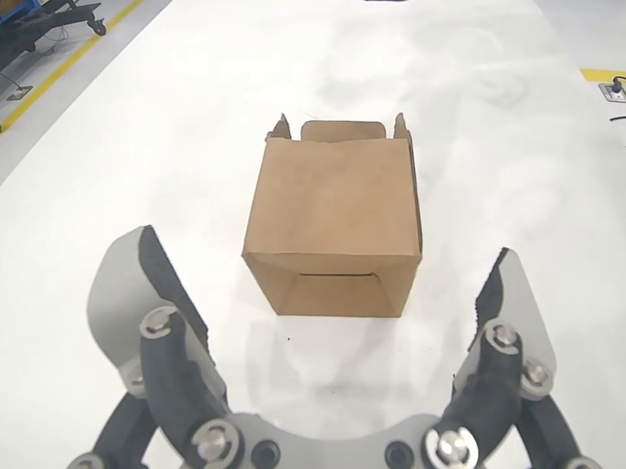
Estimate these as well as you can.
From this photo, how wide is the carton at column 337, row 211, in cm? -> 7.7 cm
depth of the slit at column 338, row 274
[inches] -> About 6.0 in.
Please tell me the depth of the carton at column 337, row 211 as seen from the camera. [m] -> 0.142 m or so.
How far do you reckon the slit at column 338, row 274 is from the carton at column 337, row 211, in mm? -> 31 mm
